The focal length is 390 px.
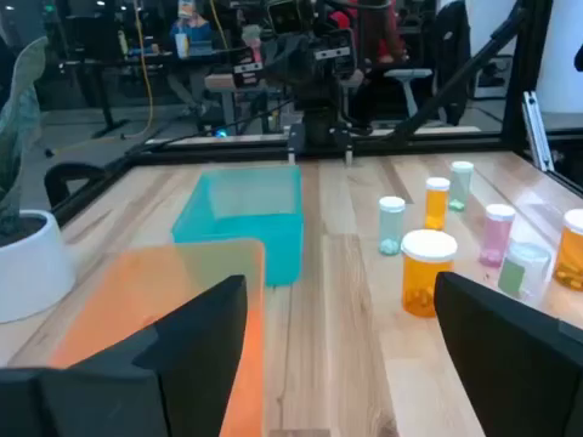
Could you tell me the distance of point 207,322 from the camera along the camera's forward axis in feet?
0.251

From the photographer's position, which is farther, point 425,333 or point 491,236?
point 491,236

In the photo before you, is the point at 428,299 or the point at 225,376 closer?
the point at 225,376

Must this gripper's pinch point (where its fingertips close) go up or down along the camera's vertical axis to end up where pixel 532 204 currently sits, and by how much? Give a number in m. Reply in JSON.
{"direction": "up", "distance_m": 0.039}

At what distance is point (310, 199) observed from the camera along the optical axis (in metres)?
0.587

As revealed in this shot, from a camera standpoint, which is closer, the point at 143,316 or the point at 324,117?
the point at 143,316

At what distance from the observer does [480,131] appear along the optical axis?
0.788m

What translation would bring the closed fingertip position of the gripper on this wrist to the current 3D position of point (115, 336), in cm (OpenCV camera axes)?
(-15.3, 7.4, 20.6)

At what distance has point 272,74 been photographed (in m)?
0.523

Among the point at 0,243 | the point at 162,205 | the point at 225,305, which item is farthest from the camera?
the point at 162,205

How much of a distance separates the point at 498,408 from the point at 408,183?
0.570 meters

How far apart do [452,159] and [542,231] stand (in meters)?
0.271

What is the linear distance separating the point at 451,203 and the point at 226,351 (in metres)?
0.508

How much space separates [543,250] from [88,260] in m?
0.475

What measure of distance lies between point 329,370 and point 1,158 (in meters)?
0.326

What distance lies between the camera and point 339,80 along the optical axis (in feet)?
1.830

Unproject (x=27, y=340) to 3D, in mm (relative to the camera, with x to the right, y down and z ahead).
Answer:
(-237, 110, 355)

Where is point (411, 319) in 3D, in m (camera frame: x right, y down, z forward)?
(0.107, 0.091, 0.347)

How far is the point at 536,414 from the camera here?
0.064 meters

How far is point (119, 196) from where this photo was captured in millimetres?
643

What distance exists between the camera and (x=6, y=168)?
347 mm

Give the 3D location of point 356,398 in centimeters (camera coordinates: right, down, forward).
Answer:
(4.7, 13.0, 28.0)

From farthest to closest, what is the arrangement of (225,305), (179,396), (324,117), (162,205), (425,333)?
(324,117) → (162,205) → (425,333) → (225,305) → (179,396)

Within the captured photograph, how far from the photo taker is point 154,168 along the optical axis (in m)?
0.762

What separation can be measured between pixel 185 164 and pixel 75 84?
4126 millimetres

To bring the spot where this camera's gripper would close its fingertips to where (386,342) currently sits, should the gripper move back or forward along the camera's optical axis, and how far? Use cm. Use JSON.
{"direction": "forward", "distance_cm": 21.6}

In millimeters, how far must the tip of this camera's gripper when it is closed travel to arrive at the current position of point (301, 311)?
265
